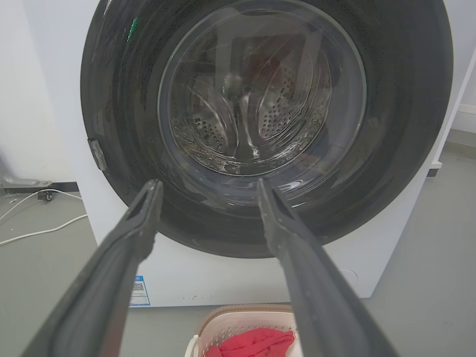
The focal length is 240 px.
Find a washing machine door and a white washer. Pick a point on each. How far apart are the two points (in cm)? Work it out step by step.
Washing machine door: at (395, 123), depth ≈ 33.4 cm
White washer: at (63, 99), depth ≈ 34.3 cm
Gap in the image plane ≈ 47.0 cm
Depth gap = 34.3 - 33.4 = 0.9 cm
Straight-line distance = √(gap in the image plane² + depth gap²) = √(47.0² + 0.9²) = 47.0 cm
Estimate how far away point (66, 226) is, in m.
0.900
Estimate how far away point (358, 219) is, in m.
0.399
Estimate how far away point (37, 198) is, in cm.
106.9
